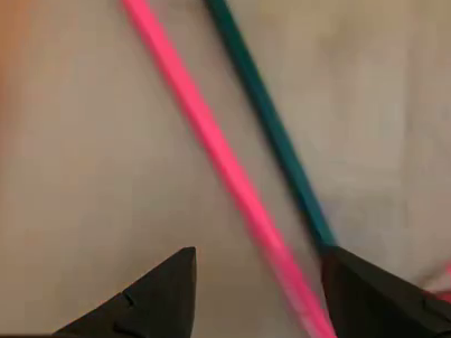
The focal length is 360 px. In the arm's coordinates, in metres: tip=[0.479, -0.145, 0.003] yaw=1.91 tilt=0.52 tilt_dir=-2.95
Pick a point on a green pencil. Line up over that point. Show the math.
Green pencil: pixel (266, 120)
Spot straight below the gripper: (253, 259)
Error right in the image ≈ 0.005 m
Error up in the image ≈ 0.047 m
Image right, in the arm's axes = (cos(yaw), sin(yaw)) = (cos(1.91), sin(1.91)) = (-0.333, 0.943)
Image up, in the arm's axes = (-sin(yaw), cos(yaw)) = (-0.943, -0.333)
Move = error right × image right + error up × image up = 0.005 × (-0.333, 0.943) + 0.047 × (-0.943, -0.333) = (-0.046, -0.011) m
New position = tip + move = (0.479, -0.145) + (-0.046, -0.011) = (0.433, -0.156) m
Length of the move = √((-0.046)² + (-0.011)²) = 0.047 m
Lined up to begin with (within 0.02 m)? 0.047 ≥ 0.02, so no
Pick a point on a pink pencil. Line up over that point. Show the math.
Pink pencil: pixel (212, 153)
Spot straight below the gripper: (253, 259)
Error right in the image ≈ -0.013 m
Error up in the image ≈ 0.034 m
Image right, in the arm's axes = (cos(yaw), sin(yaw)) = (cos(1.91), sin(1.91)) = (-0.333, 0.943)
Image up, in the arm's axes = (-sin(yaw), cos(yaw)) = (-0.943, -0.333)
Move = error right × image right + error up × image up = -0.013 × (-0.333, 0.943) + 0.034 × (-0.943, -0.333) = (-0.028, -0.024) m
New position = tip + move = (0.479, -0.145) + (-0.028, -0.024) = (0.451, -0.169) m
Length of the move = √((-0.028)² + (-0.024)²) = 0.037 m
Lined up to begin with (within 0.02 m)? 0.037 ≥ 0.02, so no
